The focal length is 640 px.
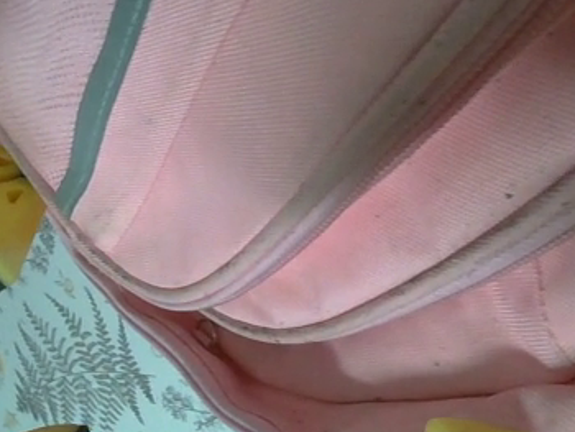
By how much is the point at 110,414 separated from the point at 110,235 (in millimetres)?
205

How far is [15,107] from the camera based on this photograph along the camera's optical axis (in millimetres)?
187

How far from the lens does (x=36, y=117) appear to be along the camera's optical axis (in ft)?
0.59

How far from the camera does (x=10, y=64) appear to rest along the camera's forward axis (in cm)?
17.8

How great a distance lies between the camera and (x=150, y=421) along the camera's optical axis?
332mm

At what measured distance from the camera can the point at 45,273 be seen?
363 mm

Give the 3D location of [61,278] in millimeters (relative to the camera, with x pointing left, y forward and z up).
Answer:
(127, 354, -35)

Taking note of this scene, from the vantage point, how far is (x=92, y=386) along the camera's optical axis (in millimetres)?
359

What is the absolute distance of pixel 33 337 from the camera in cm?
39.0

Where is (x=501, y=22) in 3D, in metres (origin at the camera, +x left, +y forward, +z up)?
(-0.033, 0.099, 0.030)

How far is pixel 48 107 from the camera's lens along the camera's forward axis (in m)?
0.17

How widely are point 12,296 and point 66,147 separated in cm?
25.6

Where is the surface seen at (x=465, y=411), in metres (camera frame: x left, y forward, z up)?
(-0.041, 0.150, -0.045)

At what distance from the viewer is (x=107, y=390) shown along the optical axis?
35.0 cm
